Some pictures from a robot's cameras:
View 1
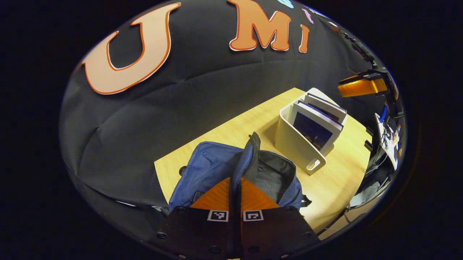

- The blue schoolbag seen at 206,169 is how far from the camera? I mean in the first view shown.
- Measured from the camera, the blue schoolbag seen at 206,169 is 345 mm away.
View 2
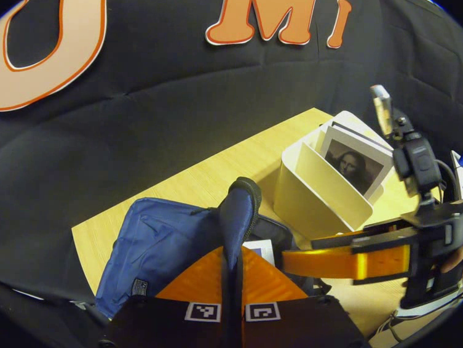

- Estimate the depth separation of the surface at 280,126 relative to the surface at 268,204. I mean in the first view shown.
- The depth of the surface at 280,126 minus the depth of the surface at 268,204 comes out to 289 mm.
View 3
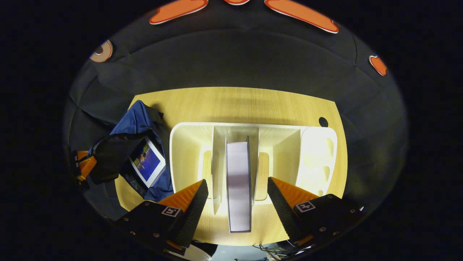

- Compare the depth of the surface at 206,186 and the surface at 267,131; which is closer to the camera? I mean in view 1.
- Of the surface at 206,186 and the surface at 267,131, the camera is closer to the surface at 206,186.
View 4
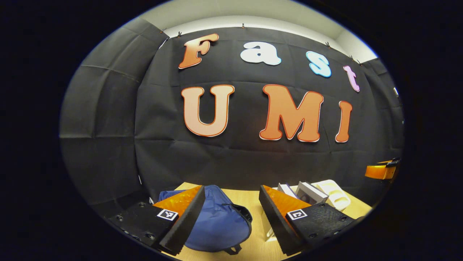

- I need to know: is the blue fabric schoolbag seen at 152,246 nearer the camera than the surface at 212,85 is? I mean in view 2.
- yes
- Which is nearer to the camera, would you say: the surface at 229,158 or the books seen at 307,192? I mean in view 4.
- Between the surface at 229,158 and the books seen at 307,192, the lens is nearest to the books seen at 307,192.
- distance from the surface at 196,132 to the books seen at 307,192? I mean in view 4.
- The books seen at 307,192 lie at a distance from the surface at 196,132 of about 627 mm.
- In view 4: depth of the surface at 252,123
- The surface at 252,123 sits 582 mm from the camera.
